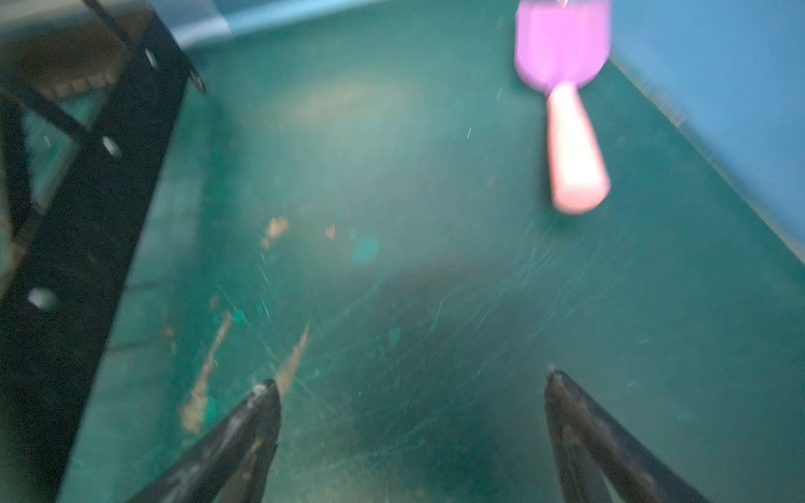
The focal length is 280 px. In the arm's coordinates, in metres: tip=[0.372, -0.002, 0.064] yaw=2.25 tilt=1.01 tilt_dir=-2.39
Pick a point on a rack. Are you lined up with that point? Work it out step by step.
Rack: pixel (87, 196)
Spot straight below the gripper: (413, 398)
Offset right in the picture ≈ -0.169 m
Offset up in the picture ≈ 0.089 m
Picture right, in the arm's axes = (cos(yaw), sin(yaw)) = (cos(2.25), sin(2.25)) = (-0.628, 0.778)
Picture up, in the arm's axes = (-sin(yaw), cos(yaw)) = (-0.778, -0.628)
Move = offset right · picture right + offset up · picture up = -0.169 · (-0.628, 0.778) + 0.089 · (-0.778, -0.628) = (0.037, -0.187) m
Goal = tip + move = (0.372, -0.002) + (0.037, -0.187) = (0.409, -0.189) m
Length of the move = √(0.037² + (-0.187)²) = 0.191 m
Lined up (within 0.02 m)? 0.191 ≥ 0.02, so no
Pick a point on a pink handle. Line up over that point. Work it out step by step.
Pink handle: pixel (566, 87)
Spot straight below the gripper: (413, 398)
Offset right in the picture ≈ 0.118 m
Offset up in the picture ≈ 0.183 m
Picture right, in the arm's axes = (cos(yaw), sin(yaw)) = (cos(2.25), sin(2.25)) = (-0.628, 0.778)
Picture up, in the arm's axes = (-sin(yaw), cos(yaw)) = (-0.778, -0.628)
Move = offset right · picture right + offset up · picture up = 0.118 · (-0.628, 0.778) + 0.183 · (-0.778, -0.628) = (-0.216, -0.023) m
Goal = tip + move = (0.372, -0.002) + (-0.216, -0.023) = (0.156, -0.025) m
Length of the move = √((-0.216)² + (-0.023)²) = 0.217 m
Lined up before the move (within 0.02 m)? 0.217 ≥ 0.02, so no
